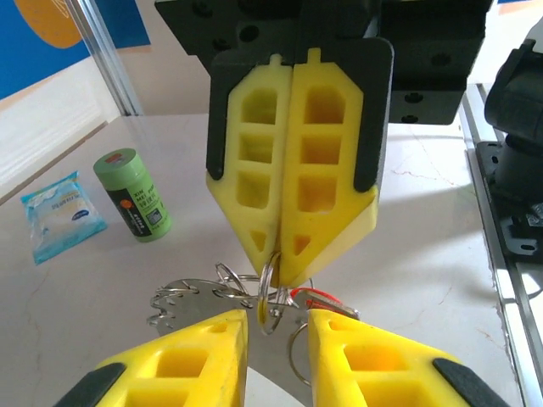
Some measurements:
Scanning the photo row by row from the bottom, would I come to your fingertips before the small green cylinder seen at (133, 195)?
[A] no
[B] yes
B
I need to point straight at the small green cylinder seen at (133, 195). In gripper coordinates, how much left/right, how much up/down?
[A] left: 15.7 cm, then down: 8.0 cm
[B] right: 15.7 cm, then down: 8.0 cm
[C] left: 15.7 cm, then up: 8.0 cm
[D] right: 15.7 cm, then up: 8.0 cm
A
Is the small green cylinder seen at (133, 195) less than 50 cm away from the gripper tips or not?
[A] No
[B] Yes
B
